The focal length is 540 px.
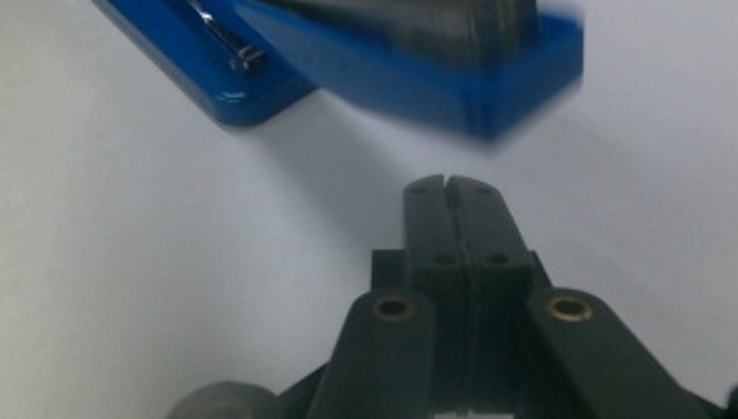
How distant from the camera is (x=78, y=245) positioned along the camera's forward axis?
142mm

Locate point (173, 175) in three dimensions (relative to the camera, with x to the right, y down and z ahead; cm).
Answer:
(-5.3, -0.9, 15.1)

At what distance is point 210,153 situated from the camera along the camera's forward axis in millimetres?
155

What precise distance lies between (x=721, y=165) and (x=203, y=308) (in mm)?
142

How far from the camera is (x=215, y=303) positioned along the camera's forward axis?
13.2 cm

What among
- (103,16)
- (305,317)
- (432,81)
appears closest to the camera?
(432,81)

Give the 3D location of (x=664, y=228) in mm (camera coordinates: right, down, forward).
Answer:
(76, 5, 136)

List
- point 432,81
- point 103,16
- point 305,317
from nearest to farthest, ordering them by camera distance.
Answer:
point 432,81 → point 305,317 → point 103,16

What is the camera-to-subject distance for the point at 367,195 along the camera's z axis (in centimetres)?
14.5

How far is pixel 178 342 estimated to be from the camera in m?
0.127

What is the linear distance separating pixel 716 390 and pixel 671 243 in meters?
0.036

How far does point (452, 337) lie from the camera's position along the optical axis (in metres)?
0.078

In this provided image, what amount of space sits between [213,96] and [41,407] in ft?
0.279

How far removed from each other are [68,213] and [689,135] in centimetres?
17.3

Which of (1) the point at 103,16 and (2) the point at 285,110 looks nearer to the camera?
(2) the point at 285,110

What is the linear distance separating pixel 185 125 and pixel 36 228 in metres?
0.047

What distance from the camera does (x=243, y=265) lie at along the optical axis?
13.6cm

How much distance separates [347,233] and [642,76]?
10.5cm

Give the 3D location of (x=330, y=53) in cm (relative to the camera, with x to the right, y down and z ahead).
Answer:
(-0.6, -2.6, 9.1)

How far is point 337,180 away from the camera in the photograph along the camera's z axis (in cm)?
14.8

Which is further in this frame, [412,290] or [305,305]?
[305,305]

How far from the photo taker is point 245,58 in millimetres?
150
